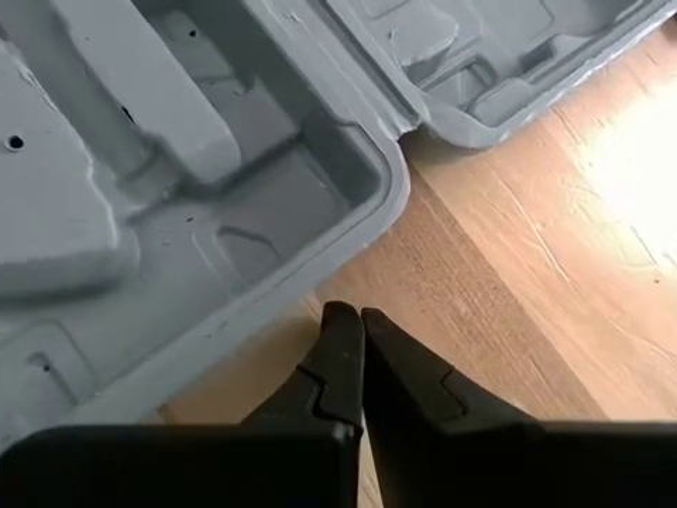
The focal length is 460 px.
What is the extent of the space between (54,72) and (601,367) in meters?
0.15

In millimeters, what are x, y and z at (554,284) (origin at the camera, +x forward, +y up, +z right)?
(128, -8, 59)

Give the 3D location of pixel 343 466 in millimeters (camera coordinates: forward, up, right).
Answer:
(35, -16, 0)

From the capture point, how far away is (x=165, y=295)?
0.10 metres

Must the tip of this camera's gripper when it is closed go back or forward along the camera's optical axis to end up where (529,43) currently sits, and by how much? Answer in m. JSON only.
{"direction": "forward", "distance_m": 0.030}

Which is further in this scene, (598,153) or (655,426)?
(598,153)

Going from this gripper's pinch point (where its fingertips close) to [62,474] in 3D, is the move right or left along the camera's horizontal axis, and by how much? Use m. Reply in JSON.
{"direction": "left", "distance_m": 0.027}

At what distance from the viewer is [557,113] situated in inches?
5.63

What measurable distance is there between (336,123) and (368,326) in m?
0.04

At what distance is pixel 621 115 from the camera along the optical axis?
0.15 m

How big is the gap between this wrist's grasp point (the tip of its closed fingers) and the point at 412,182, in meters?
0.04

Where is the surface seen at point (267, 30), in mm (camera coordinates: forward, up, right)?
(97, 48, -15)

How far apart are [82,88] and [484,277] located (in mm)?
107

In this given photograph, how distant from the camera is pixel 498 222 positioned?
12.8 centimetres

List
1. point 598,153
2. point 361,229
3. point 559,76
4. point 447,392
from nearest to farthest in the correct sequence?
point 447,392 → point 361,229 → point 559,76 → point 598,153

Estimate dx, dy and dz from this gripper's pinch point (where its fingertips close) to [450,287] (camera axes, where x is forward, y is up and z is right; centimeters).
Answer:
(1.1, 1.0, 2.3)

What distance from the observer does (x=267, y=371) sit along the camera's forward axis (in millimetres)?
107

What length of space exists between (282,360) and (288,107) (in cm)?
5.9

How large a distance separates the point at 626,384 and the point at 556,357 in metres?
0.02

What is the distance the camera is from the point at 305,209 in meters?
0.11

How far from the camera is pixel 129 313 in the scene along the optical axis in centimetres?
10.3

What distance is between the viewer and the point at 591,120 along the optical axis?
0.476 feet

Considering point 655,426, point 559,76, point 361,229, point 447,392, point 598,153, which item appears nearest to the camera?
point 655,426

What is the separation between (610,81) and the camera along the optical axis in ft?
0.49

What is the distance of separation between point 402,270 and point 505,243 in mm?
31

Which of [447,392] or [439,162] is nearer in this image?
[447,392]
